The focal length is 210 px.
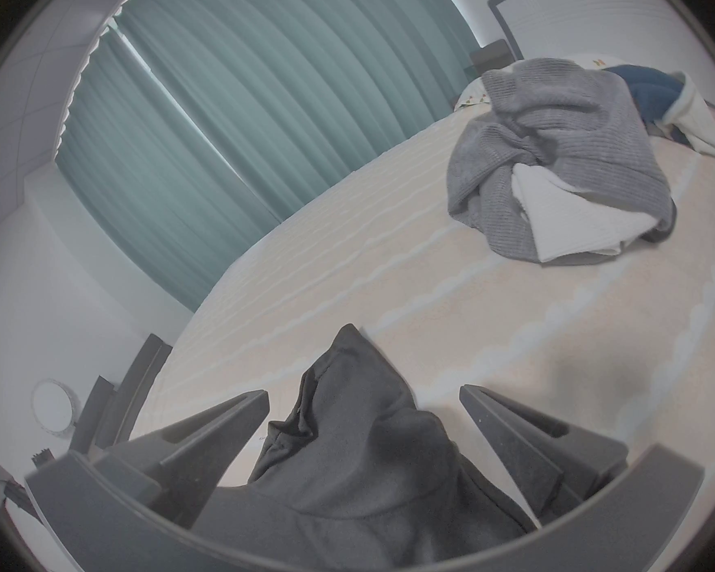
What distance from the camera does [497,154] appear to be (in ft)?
0.516

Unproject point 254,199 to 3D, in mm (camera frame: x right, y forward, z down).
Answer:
(-697, 1289, -584)

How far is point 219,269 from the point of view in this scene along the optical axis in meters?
1.657

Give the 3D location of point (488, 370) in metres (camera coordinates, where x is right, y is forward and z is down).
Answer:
(0.082, 0.114, 0.053)

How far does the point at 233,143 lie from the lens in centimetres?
104.6

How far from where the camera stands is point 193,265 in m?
1.629

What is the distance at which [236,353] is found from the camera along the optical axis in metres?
0.345

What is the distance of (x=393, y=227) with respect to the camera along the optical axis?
12.11 inches

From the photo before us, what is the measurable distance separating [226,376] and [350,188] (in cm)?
63.4

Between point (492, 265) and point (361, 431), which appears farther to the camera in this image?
point (492, 265)

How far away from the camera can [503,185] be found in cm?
15.5

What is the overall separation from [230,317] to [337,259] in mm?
377

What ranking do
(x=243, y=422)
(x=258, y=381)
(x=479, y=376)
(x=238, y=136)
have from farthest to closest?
(x=238, y=136)
(x=258, y=381)
(x=479, y=376)
(x=243, y=422)

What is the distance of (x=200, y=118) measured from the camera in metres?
0.914

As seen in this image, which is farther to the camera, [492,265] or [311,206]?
[311,206]

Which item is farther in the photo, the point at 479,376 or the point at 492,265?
the point at 492,265

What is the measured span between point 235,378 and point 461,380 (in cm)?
32.2

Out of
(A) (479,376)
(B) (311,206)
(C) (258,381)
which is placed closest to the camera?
(A) (479,376)

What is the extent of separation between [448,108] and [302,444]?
1.558 m

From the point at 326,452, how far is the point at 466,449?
9.4cm

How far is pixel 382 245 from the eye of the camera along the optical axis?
0.290 meters

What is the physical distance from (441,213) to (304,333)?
23.6 centimetres

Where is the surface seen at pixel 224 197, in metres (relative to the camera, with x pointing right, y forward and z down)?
(-0.930, 1.264, -0.622)
